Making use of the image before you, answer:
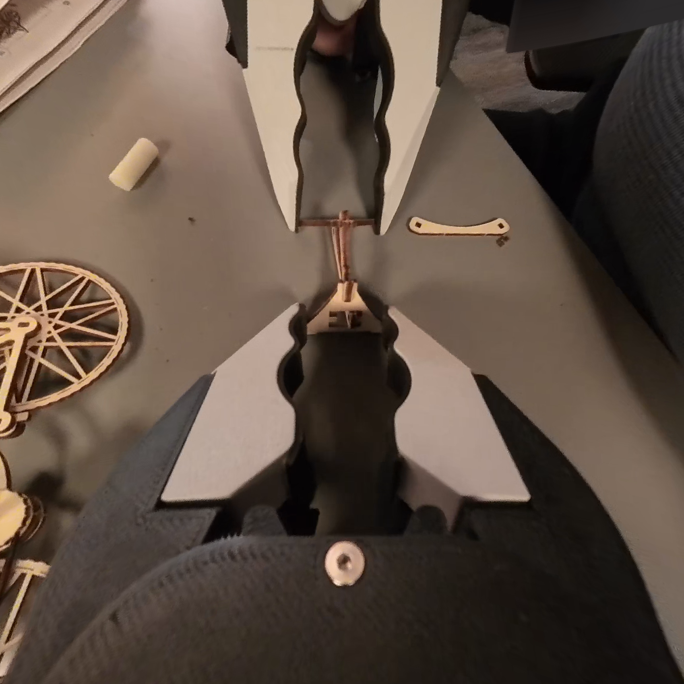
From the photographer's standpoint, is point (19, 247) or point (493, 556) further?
point (19, 247)

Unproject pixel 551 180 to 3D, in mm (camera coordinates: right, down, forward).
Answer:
(176, -136, 269)

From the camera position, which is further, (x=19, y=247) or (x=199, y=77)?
(x=199, y=77)

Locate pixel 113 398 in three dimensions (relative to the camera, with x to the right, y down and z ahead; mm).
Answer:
(-94, 23, 136)

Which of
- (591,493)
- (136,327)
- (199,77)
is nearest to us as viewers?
(591,493)

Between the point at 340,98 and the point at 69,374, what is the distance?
20.6 centimetres

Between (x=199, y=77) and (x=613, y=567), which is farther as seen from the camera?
(x=199, y=77)

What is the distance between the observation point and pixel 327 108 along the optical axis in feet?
0.635

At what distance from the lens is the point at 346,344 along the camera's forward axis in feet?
0.501

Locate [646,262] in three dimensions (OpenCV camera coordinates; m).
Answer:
(0.153, -0.040, 0.160)

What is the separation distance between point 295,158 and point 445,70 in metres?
0.072

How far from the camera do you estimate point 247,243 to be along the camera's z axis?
16.3cm

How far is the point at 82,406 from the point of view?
0.134 m

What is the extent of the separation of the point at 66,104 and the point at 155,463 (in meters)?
0.214

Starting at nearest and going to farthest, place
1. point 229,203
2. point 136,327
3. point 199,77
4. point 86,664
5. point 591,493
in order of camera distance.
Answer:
point 86,664
point 591,493
point 136,327
point 229,203
point 199,77

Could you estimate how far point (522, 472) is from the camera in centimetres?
6.7

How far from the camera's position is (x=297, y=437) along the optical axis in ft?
0.248

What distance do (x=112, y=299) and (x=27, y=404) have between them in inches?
2.02

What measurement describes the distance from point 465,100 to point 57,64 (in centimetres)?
23.7

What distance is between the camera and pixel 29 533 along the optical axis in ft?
0.337

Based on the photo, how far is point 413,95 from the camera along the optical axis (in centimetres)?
13.7

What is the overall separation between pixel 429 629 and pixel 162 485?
54mm

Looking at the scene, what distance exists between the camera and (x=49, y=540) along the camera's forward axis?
120 millimetres
